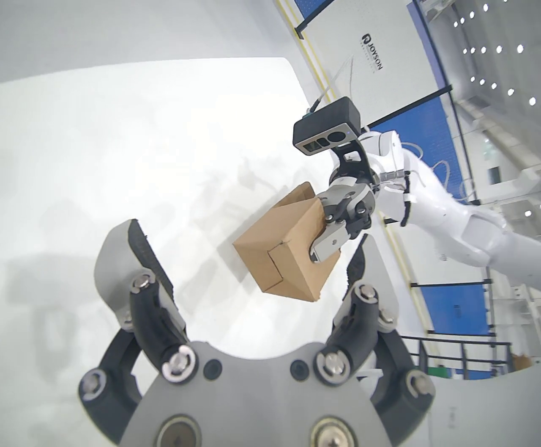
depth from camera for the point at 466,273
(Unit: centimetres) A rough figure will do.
I'd say 280 centimetres.
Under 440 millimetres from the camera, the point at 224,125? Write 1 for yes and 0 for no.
1
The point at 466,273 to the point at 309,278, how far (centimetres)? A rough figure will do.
It's about 404 centimetres.
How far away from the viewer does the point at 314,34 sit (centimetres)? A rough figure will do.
230 centimetres, roughly.
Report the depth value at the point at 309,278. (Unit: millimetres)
About 198 millimetres.
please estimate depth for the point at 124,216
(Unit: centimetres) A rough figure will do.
About 20 centimetres from the camera.
